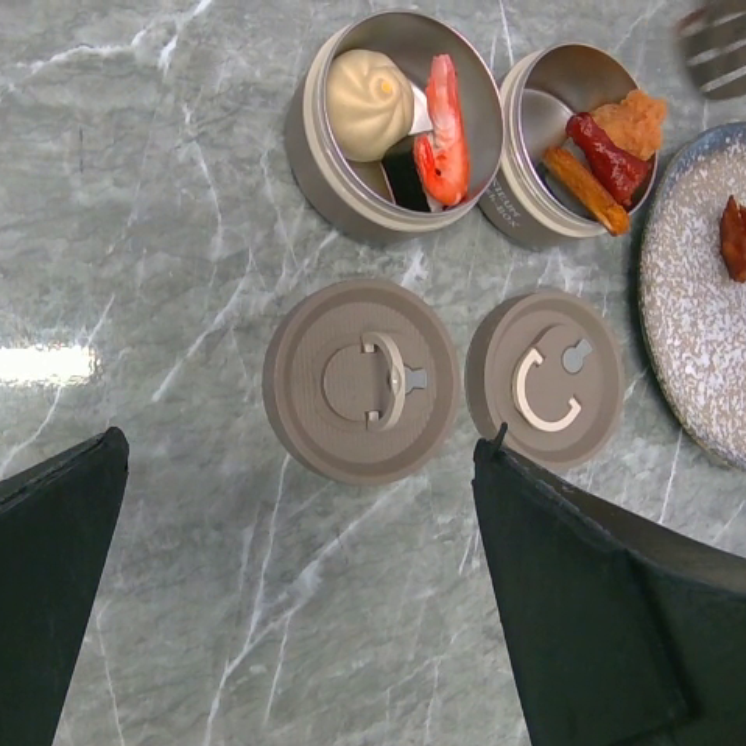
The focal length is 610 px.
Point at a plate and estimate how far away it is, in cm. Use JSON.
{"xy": [715, 366], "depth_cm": 45.8}
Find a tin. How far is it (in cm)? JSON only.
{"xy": [550, 102], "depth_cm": 40.3}
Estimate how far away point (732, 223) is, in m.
0.453
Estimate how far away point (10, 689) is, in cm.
9.6
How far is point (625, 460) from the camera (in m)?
0.432
